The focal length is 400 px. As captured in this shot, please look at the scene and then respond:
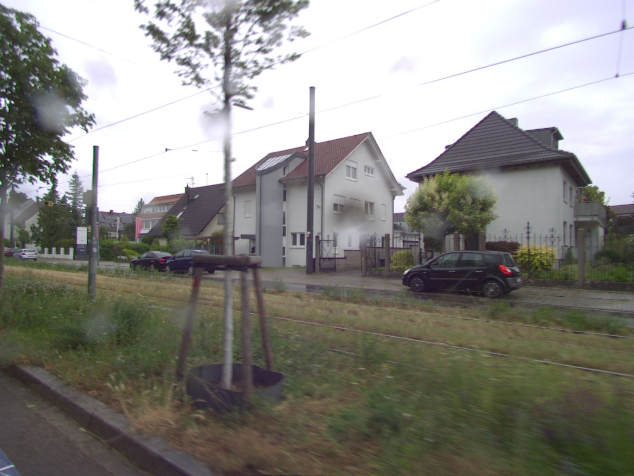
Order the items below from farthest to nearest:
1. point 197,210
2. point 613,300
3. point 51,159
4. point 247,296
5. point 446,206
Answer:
point 197,210 > point 446,206 > point 613,300 > point 247,296 > point 51,159

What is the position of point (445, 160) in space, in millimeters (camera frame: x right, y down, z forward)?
(8813, -5176, 27916)

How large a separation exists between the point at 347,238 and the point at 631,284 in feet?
63.7

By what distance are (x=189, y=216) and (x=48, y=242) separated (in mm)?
24972

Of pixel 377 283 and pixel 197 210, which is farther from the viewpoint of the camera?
pixel 197 210

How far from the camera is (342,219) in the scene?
3188cm

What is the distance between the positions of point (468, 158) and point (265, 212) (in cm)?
1525

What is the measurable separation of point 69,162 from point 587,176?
3192cm

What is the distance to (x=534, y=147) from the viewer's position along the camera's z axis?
977 inches

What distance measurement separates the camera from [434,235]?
87.1 ft

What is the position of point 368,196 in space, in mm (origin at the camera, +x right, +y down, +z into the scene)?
(4463, -3523, 35291)

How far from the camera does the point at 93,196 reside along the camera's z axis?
8512 mm

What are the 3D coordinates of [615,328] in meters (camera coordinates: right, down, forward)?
(5.73, 1.69, 8.09)

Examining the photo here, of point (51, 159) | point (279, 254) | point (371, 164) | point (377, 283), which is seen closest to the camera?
point (51, 159)

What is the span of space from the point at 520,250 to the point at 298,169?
17.3 m

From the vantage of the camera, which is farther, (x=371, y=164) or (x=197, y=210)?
(x=197, y=210)

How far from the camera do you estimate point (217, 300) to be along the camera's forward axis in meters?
11.0

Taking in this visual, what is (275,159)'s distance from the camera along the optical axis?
33.8 m

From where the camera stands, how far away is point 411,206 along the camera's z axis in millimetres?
23060

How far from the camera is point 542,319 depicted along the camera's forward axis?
8840mm

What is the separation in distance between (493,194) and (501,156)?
18.6 ft

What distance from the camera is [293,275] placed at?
77.6ft

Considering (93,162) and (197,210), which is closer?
(93,162)
